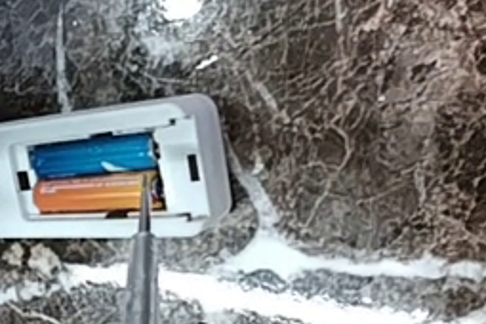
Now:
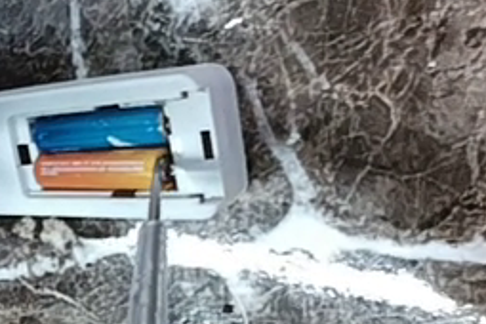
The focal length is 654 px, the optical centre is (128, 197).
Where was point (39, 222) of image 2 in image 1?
[27, 249]
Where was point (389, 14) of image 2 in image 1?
[343, 54]
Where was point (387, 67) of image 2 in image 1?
[341, 102]
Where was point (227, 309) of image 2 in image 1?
out of view
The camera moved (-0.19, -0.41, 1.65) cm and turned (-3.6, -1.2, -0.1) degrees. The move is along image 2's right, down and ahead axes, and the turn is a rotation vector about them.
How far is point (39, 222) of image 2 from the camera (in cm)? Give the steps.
Same point in image 1: (27, 249)
Lens distortion: small
Corrected for the turn = (27, 249) rotated by (3.6, 1.2, 0.1) degrees = (41, 208)
Disparity in y = 208 - 222 = -14 px
Pixels from centre = 208 - 197 = 11 px
Depth = (focal length × move down - pixels from centre × move ahead) / disparity = (654 × (-0.41) - 11 × 1.65) / (-14) = (-268.14 - 18.15) / (-14) = -286.29 / (-14) = 20.4 cm
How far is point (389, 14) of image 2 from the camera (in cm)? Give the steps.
Same point in image 1: (343, 54)
Lens distortion: too large to triangulate
Depth by eye ≈ 13.6 cm
